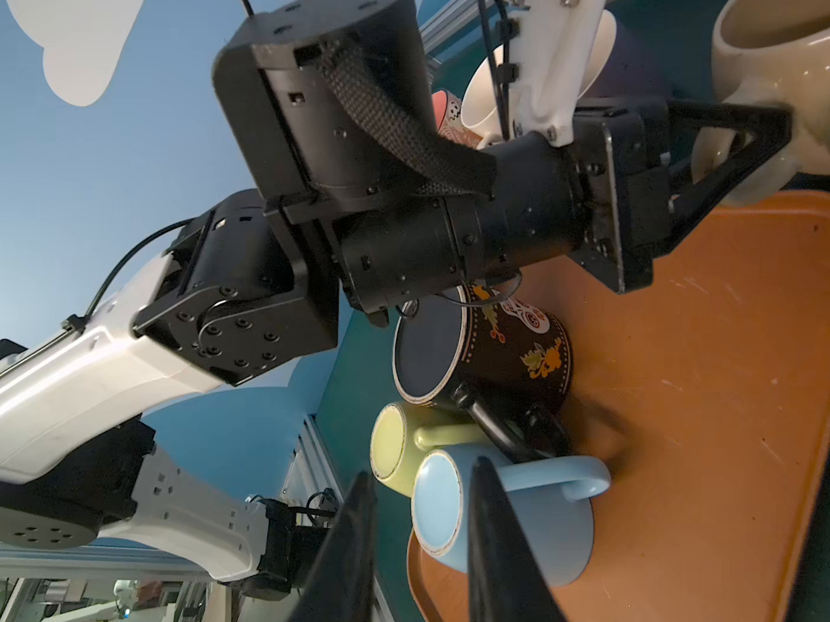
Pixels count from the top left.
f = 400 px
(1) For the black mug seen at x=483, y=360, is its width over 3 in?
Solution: yes
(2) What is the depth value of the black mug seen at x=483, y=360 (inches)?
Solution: Somewhere near 11.4 in.
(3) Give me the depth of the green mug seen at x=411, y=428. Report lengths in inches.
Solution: Depth: 12.7 in.
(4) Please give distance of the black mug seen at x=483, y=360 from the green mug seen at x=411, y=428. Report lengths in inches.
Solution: Somewhere around 3.3 in.
